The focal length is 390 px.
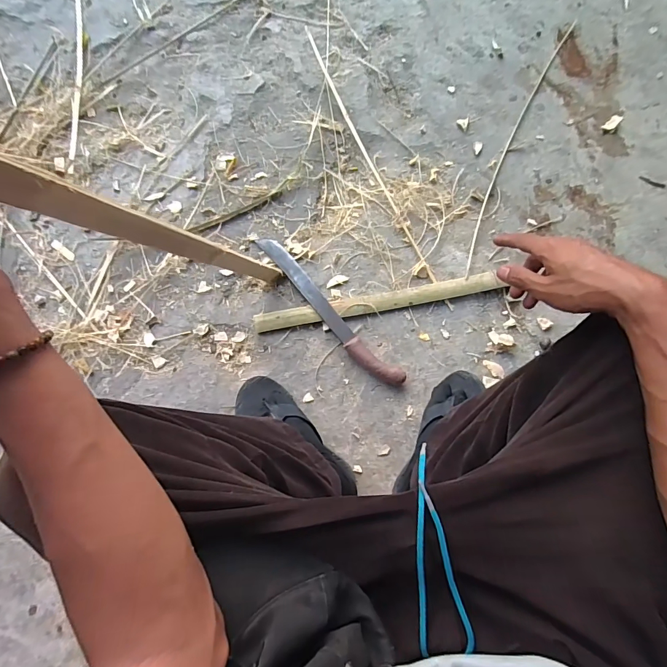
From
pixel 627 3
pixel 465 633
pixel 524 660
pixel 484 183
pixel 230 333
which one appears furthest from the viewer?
pixel 627 3

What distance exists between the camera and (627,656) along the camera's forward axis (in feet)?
1.120

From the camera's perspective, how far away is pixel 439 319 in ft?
2.680

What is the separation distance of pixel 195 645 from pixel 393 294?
662 mm

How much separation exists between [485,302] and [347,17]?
82.3 cm

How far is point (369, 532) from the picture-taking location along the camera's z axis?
365 millimetres

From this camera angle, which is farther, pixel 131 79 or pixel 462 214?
pixel 131 79

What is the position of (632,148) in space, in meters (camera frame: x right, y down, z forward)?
(0.718, -0.443, 0.935)

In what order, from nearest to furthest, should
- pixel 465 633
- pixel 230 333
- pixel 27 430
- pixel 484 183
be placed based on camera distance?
1. pixel 27 430
2. pixel 465 633
3. pixel 230 333
4. pixel 484 183

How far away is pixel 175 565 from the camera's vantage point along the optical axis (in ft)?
0.878

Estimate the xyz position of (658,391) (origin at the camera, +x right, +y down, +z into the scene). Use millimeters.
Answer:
(261, 47, 313)

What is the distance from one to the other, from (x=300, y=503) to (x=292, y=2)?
1.219 meters

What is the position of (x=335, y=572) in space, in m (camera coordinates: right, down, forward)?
(0.001, 0.223, 0.364)

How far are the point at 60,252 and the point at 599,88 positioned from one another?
1338 millimetres

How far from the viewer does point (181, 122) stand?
91.4 centimetres

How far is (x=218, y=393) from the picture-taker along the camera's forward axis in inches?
30.11

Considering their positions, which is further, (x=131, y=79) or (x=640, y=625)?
(x=131, y=79)

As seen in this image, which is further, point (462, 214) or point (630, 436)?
point (462, 214)

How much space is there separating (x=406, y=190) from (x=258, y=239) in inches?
13.72

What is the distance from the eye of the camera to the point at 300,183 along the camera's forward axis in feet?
2.861

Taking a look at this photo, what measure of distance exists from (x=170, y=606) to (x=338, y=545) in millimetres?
154

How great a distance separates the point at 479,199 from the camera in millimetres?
879

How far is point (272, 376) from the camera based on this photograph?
0.769 metres
